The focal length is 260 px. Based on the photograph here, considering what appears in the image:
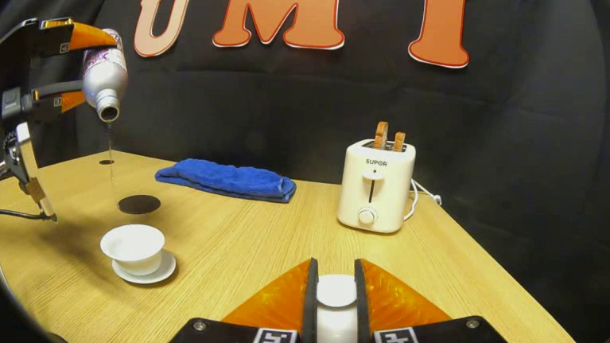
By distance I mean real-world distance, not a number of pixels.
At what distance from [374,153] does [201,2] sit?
702 mm

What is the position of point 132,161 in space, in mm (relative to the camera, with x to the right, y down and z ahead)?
(-579, -21, 708)

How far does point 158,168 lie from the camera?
0.686 meters

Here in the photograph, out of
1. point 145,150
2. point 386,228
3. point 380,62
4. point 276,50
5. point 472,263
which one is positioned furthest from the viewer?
point 145,150

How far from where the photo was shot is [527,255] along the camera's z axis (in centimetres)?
44.3

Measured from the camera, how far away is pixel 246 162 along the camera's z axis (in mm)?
698

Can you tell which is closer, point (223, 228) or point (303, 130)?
point (223, 228)

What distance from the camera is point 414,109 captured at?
20.90 inches

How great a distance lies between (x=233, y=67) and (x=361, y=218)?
0.529 m

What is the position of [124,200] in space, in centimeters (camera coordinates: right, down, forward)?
(-39.8, 8.0, 45.3)

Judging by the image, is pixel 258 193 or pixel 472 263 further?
pixel 258 193

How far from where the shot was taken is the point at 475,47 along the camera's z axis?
1.372ft

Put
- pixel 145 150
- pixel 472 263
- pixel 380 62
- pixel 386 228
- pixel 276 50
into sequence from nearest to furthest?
1. pixel 472 263
2. pixel 386 228
3. pixel 380 62
4. pixel 276 50
5. pixel 145 150

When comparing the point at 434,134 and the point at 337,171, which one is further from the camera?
the point at 337,171

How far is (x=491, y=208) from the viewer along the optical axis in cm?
53.1

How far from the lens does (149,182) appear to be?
575 millimetres

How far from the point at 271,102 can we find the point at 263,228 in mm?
355

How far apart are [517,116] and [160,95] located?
101.2cm

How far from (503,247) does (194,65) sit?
105.2 centimetres

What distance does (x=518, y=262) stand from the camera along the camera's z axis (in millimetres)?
466

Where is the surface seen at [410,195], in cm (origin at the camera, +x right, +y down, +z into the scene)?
(27.1, 7.4, 61.4)

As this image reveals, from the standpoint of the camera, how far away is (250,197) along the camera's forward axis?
0.566 m

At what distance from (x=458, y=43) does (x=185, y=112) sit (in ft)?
2.511
